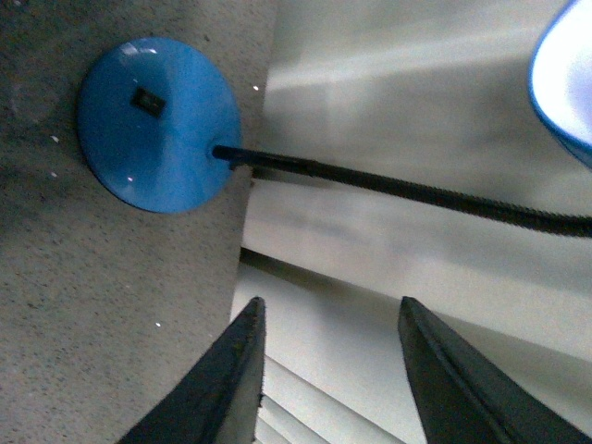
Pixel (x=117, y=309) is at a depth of 31.1 centimetres.
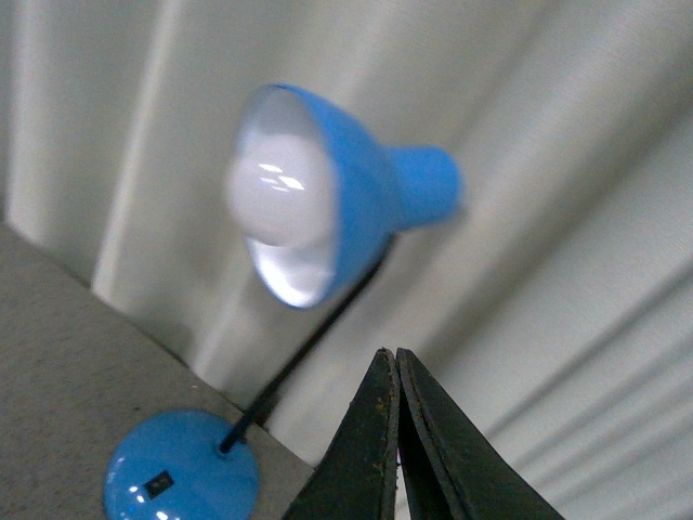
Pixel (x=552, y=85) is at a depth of 26.4 centimetres.
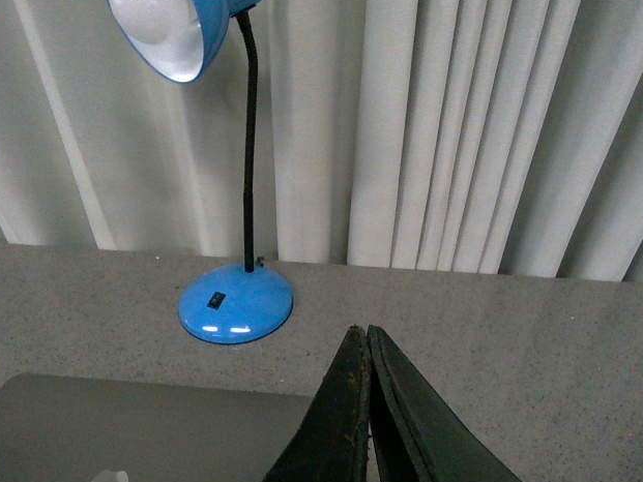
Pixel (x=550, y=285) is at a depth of 57.4 centimetres.
